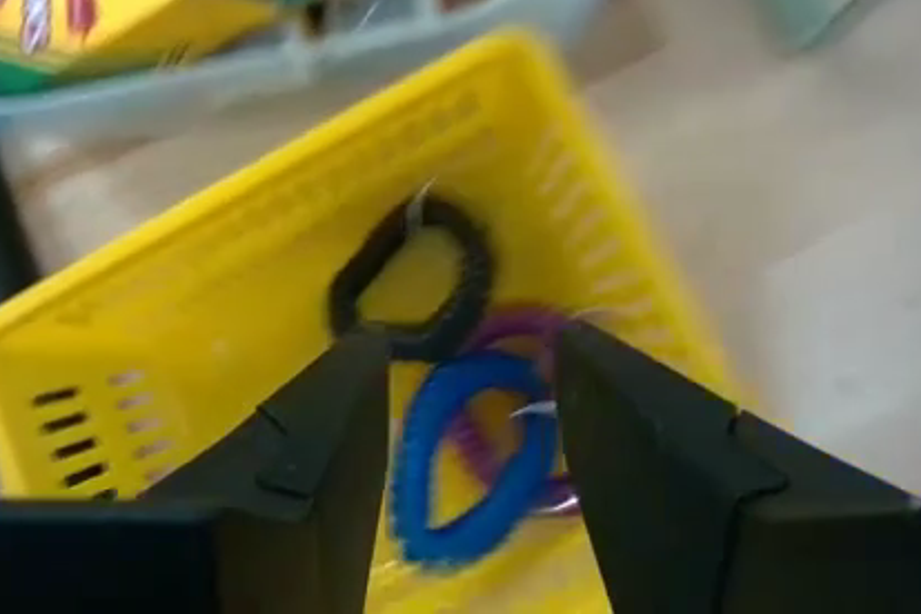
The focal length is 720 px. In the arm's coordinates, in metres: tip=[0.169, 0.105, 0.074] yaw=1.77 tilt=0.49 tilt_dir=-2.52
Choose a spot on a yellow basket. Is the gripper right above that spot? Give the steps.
Yellow basket: at (170, 325)
Going straight down, the gripper lands at: (512, 325)
Offset right in the picture: about -0.103 m
Offset up in the picture: about -0.002 m
Picture right, in the arm's axes = (cos(yaw), sin(yaw)) = (cos(1.77), sin(1.77)) = (-0.198, 0.980)
Picture up, in the arm's axes = (-sin(yaw), cos(yaw)) = (-0.980, -0.198)
Move = offset right * picture right + offset up * picture up = -0.103 * (-0.198, 0.980) + (-0.002) * (-0.980, -0.198) = (0.022, -0.101) m
Goal = tip + move = (0.169, 0.105) + (0.022, -0.101) = (0.191, 0.004) m
Length of the move = sqrt(0.022^2 + (-0.101)^2) = 0.103 m
Lined up (within 0.02 m)? 0.103 >= 0.02, so no
